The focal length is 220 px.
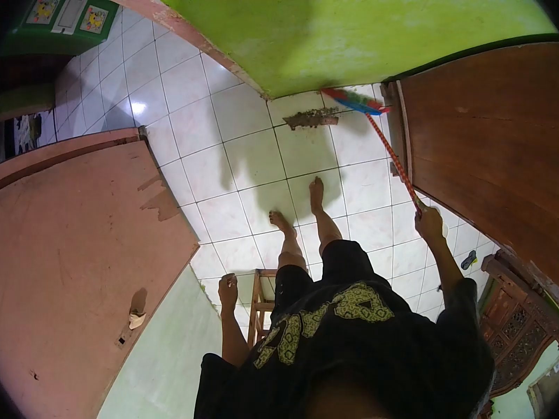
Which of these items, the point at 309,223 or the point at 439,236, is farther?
the point at 309,223

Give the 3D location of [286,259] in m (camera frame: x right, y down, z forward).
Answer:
(0.029, 0.200, 0.838)

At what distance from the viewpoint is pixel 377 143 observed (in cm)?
108.2

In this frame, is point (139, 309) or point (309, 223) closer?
point (139, 309)

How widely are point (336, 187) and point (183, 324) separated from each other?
4.348 ft

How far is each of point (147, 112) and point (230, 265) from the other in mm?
1210

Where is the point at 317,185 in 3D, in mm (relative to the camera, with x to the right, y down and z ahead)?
(212, -134, 1180)

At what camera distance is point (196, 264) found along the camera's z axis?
1.490 metres

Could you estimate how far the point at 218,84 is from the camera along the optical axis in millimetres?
1042

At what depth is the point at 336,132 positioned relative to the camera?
1.088 meters

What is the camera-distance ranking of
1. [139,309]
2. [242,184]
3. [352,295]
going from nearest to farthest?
[352,295], [139,309], [242,184]

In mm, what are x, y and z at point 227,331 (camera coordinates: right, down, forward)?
(-133, 309, 471)

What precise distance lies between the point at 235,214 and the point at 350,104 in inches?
35.38

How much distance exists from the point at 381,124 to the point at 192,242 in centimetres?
135.4

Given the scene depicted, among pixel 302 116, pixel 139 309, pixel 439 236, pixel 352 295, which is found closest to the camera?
pixel 352 295

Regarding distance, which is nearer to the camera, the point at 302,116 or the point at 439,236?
the point at 439,236

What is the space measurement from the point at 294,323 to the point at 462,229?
1606 millimetres

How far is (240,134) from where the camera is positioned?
3.709 ft

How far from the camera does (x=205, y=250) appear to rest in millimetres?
1433

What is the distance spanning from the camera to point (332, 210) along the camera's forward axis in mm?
1233

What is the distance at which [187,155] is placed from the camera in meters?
1.186

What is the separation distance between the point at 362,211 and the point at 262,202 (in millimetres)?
602

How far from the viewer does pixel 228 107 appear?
3.527 feet
